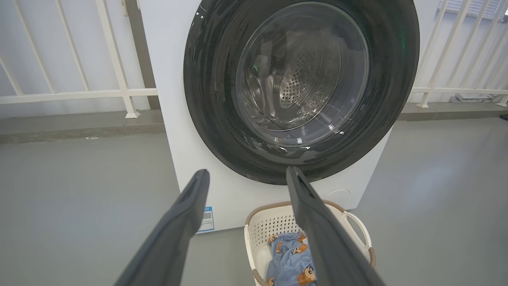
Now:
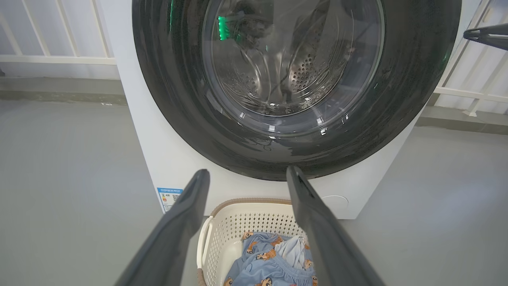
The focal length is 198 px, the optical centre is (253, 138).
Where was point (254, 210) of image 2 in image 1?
[277, 214]
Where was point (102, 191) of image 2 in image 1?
[119, 225]
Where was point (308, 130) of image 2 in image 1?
[316, 138]
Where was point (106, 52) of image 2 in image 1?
[86, 86]
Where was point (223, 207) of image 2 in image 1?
[253, 215]
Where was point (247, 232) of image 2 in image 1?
[272, 235]
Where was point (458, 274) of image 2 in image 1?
[445, 237]
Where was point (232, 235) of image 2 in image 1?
[260, 241]
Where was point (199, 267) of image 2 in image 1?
[253, 267]
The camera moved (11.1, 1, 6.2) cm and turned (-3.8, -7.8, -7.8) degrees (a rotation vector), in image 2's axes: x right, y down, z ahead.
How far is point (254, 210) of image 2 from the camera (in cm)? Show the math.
Match in image 1: (277, 214)
Lens distortion: small
With the camera's turn undone = (277, 214) rotated by (3.8, 7.8, 7.8) degrees = (294, 205)
Shift in x = 294 - 254 = 40 px
Pixels from centre = 294 - 253 = 41 px
Depth = (focal length * move right - pixels from centre * move ahead) / shift = (198 * 11.1 - 41 * 6.2) / 40 = (2197.8 - 254.2) / 40 = 1943.6 / 40 = 48.6 cm
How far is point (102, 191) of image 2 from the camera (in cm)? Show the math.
Match in image 1: (119, 225)
Lens distortion: small
With the camera's turn undone = (119, 225) rotated by (3.8, 7.8, 7.8) degrees = (149, 189)
Shift in x = 149 - 102 = 47 px
Pixels from centre = 149 - 253 = -104 px
Depth = (focal length * move right - pixels from centre * move ahead) / shift = (198 * 11.1 - (-104) * 6.2) / 47 = (2197.8 - (-644.8)) / 47 = 2842.6 / 47 = 60.5 cm
